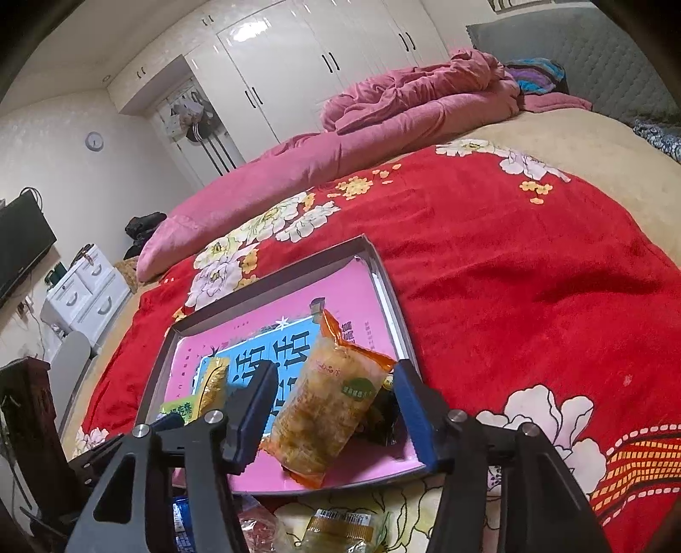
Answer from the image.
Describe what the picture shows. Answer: A robot gripper reaches toward a packaged snack in a shallow pink-lined box on a bed, with more packets nearby and white cabinets in the background.
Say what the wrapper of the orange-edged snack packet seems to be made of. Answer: Clear plastic film
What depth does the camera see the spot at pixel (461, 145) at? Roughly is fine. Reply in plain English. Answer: In this image, the depth of the spot at pixel (461, 145) is roughly 39 centimetres.
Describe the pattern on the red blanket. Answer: It has large pale flowers with smaller yellow-orange blossoms.
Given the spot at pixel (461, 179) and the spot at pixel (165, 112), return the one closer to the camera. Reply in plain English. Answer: Of the spot at pixel (461, 179) and the spot at pixel (165, 112), the camera is closer to the spot at pixel (461, 179).
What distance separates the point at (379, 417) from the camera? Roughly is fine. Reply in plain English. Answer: From the lens, the point at (379, 417) is about 14 centimetres away.
